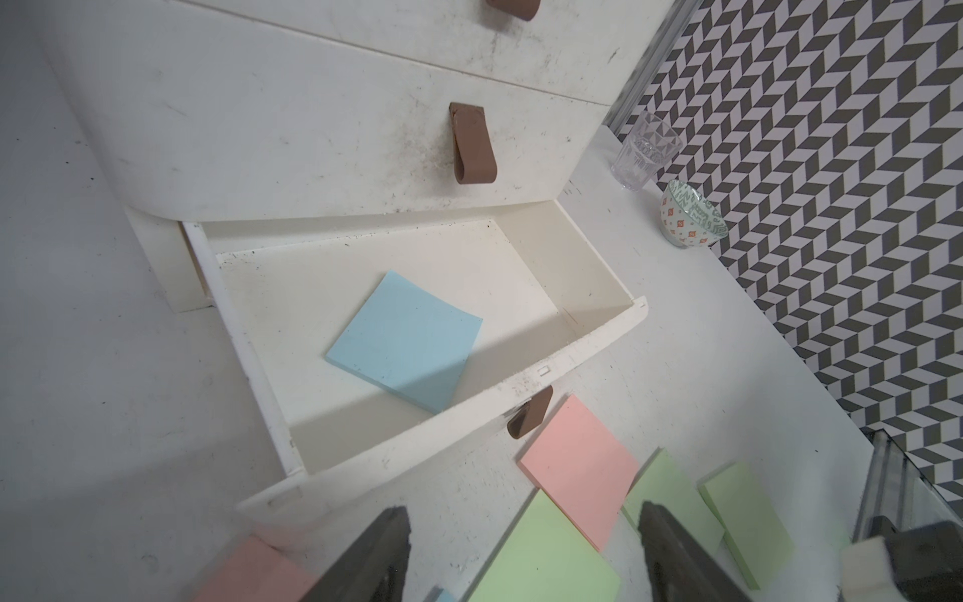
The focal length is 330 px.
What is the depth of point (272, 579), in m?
0.152
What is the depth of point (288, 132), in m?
0.134
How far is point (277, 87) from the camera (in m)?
0.121
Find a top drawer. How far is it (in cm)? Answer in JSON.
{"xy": [573, 53], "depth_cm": 18.4}
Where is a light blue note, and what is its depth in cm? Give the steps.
Position in the image: (406, 341)
Edges: (357, 314), (461, 371)
Size in the image = √((461 − 357)² + (371 − 314)²) = 119 px
Physical size ≈ 8.1 cm
Distance from the camera = focal length × physical size / size in the image = 330 × 8.1 / 119 = 22.5 cm
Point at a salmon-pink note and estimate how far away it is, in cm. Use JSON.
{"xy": [577, 462], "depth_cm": 25.3}
